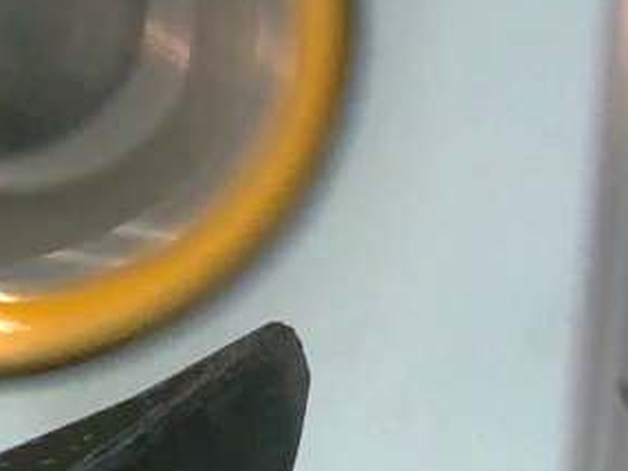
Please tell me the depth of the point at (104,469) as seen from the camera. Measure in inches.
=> 3.8 inches
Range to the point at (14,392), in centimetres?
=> 30.8 centimetres
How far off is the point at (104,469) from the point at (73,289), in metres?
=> 0.213 metres
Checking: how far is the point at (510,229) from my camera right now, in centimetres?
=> 36.5 centimetres
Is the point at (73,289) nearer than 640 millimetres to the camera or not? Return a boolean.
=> true
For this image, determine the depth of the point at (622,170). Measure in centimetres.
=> 38.4 centimetres
